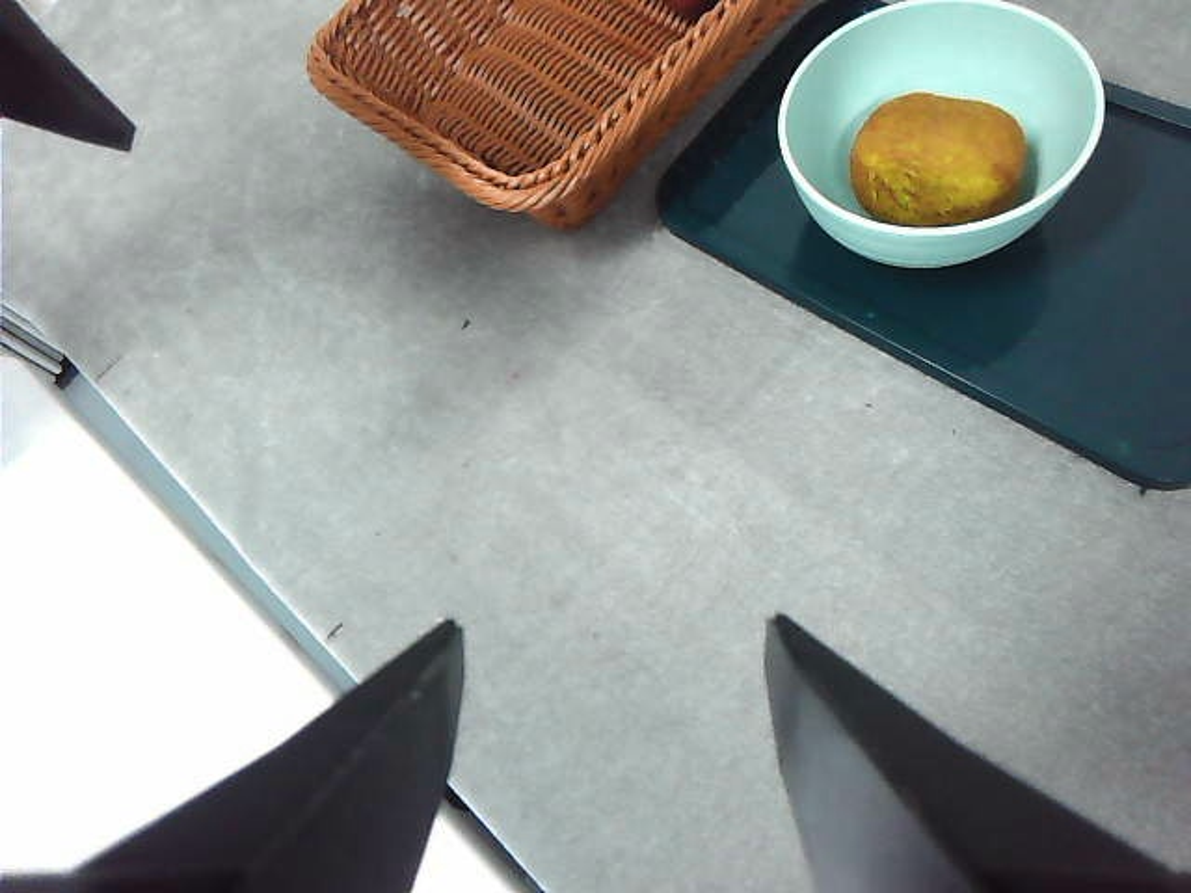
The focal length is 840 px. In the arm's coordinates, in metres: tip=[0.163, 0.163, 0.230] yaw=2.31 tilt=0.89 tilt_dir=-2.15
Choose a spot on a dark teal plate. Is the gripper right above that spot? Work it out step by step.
Dark teal plate: at (1061, 330)
Where the gripper would land: (774, 789)
Gap right in the picture ~ 0.129 m
Gap up in the picture ~ 0.169 m
Picture right, in the arm's axes = (cos(yaw), sin(yaw)) = (cos(2.31), sin(2.31)) = (-0.674, 0.739)
Picture up, in the arm's axes = (-sin(yaw), cos(yaw)) = (-0.739, -0.674)
Move = gap right * picture right + gap up * picture up = 0.129 * (-0.674, 0.739) + 0.169 * (-0.739, -0.674) = (-0.212, -0.019) m
Goal = tip + move = (0.163, 0.163) + (-0.212, -0.019) = (-0.049, 0.144) m
Distance to move = sqrt((-0.212)**2 + (-0.019)**2) = 0.213 m
Lined up (within 0.02 m)? 0.213 >= 0.02, so no
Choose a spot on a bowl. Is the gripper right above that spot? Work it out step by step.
Bowl: at (990, 51)
Where the gripper would land: (774, 789)
Gap right in the picture ~ 0.120 m
Gap up in the picture ~ 0.284 m
Picture right, in the arm's axes = (cos(yaw), sin(yaw)) = (cos(2.31), sin(2.31)) = (-0.674, 0.739)
Picture up, in the arm's axes = (-sin(yaw), cos(yaw)) = (-0.739, -0.674)
Move = gap right * picture right + gap up * picture up = 0.120 * (-0.674, 0.739) + 0.284 * (-0.739, -0.674) = (-0.291, -0.103) m
Goal = tip + move = (0.163, 0.163) + (-0.291, -0.103) = (-0.128, 0.060) m
Distance to move = sqrt((-0.291)**2 + (-0.103)**2) = 0.309 m
Lined up (within 0.02 m)? 0.309 >= 0.02, so no
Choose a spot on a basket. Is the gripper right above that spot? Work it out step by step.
Basket: at (535, 101)
Where the gripper would land: (774, 789)
Gap right in the picture ~ -0.096 m
Gap up in the picture ~ 0.342 m
Picture right, in the arm's axes = (cos(yaw), sin(yaw)) = (cos(2.31), sin(2.31)) = (-0.674, 0.739)
Picture up, in the arm's axes = (-sin(yaw), cos(yaw)) = (-0.739, -0.674)
Move = gap right * picture right + gap up * picture up = -0.096 * (-0.674, 0.739) + 0.342 * (-0.739, -0.674) = (-0.188, -0.301) m
Goal = tip + move = (0.163, 0.163) + (-0.188, -0.301) = (-0.025, -0.138) m
Distance to move = sqrt((-0.188)**2 + (-0.301)**2) = 0.355 m
Lined up (within 0.02 m)? 0.355 >= 0.02, so no
